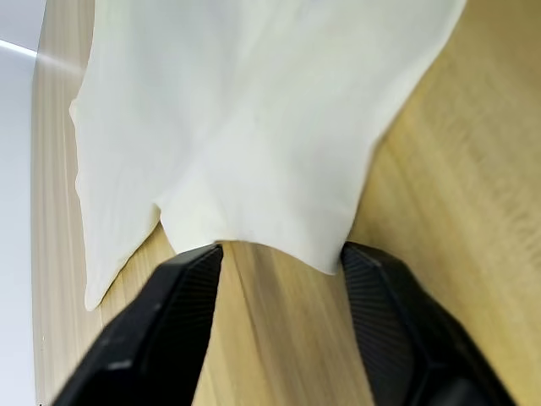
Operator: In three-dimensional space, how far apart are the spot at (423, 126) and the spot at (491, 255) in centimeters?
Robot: 4.5 cm
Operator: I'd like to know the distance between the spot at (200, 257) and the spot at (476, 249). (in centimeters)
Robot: 8.3 cm
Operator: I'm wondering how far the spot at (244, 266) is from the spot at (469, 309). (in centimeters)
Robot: 9.0 cm
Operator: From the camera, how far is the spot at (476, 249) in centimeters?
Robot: 7.7 cm
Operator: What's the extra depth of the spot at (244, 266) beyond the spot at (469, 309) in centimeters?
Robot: 5.2 cm
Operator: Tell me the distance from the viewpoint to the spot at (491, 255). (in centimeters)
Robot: 7.5 cm
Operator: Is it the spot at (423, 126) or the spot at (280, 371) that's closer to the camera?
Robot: the spot at (423, 126)
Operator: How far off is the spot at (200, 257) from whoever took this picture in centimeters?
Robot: 7.7 cm
